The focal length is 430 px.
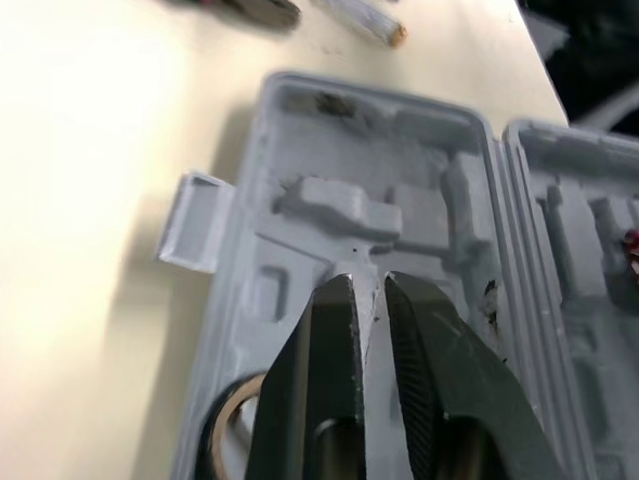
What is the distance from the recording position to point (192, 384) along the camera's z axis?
0.134m

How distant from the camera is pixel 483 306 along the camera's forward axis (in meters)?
0.174

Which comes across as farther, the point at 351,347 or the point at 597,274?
the point at 597,274

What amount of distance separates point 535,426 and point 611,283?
172 mm

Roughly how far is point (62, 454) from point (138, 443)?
0.023 metres

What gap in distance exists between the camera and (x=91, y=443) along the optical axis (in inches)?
5.51

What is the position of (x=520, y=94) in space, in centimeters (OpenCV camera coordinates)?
(13.0, -9.4, 27.3)

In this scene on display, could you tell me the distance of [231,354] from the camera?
0.150 metres

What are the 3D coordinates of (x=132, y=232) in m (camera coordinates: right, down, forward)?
(-0.077, -0.003, 0.180)

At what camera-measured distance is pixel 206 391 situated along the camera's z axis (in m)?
0.137

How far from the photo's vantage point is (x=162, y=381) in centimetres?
15.0

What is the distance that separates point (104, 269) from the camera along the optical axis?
17.2 centimetres

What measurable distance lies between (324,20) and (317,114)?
10.4cm

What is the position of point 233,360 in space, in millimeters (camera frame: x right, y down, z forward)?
(-30, 42, 150)

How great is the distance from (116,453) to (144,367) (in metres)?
0.028

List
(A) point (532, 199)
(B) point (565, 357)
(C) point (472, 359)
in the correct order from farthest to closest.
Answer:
1. (A) point (532, 199)
2. (B) point (565, 357)
3. (C) point (472, 359)

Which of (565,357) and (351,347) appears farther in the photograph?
(565,357)

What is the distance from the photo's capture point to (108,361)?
15.4cm

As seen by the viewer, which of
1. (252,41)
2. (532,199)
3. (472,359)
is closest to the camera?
(472,359)

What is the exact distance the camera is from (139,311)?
16.3cm

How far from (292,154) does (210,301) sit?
85mm

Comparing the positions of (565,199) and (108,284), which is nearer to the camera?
(108,284)

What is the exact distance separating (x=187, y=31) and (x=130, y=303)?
0.175 metres
